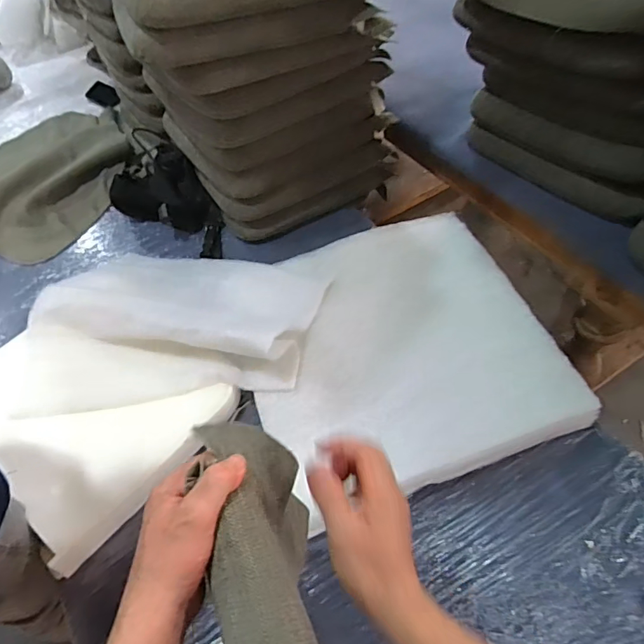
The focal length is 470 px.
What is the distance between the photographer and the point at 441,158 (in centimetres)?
116.9

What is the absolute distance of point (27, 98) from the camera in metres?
1.771

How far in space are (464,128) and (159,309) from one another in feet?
2.720

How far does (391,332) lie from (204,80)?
0.597 metres

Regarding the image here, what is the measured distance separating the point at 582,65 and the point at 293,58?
0.514m

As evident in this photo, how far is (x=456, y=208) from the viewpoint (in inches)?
81.36

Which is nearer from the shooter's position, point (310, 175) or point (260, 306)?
point (260, 306)

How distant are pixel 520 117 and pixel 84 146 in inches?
45.54

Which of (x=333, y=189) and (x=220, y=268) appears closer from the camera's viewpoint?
(x=220, y=268)

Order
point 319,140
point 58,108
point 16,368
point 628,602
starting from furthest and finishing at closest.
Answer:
point 58,108
point 319,140
point 16,368
point 628,602

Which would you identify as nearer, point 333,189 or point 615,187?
point 615,187

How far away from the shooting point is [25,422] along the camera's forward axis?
2.867 ft

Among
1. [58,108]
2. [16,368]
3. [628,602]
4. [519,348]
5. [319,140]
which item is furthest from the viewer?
[58,108]

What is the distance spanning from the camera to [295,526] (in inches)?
22.26

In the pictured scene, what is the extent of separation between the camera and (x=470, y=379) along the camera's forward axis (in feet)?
2.713

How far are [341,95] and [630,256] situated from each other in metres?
0.686

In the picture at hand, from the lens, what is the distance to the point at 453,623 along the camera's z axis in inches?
14.45

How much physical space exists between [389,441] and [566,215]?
63.8 cm

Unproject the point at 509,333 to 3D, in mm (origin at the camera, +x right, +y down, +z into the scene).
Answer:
(336, 20, 840)

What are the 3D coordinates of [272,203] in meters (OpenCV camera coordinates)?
(-0.119, -0.282, 1.115)

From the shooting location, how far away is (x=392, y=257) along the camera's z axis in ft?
3.231

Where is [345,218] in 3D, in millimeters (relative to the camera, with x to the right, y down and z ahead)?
(56, -253, 1141)

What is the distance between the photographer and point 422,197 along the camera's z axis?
2131mm
